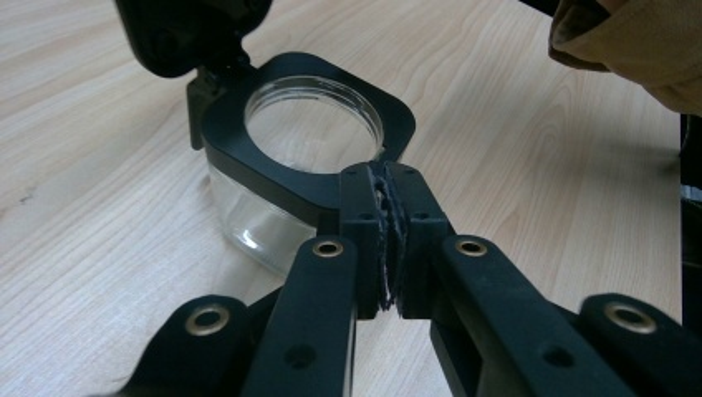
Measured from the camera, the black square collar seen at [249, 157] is 12.8 centimeters away.
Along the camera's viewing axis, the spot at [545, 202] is 26.5 centimeters out.
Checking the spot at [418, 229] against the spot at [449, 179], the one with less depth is the spot at [418, 229].
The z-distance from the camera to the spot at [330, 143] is 25.5 centimeters.
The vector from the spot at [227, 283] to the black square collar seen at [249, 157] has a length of 8.5 centimeters.
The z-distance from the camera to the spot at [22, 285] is 16.5 centimeters.
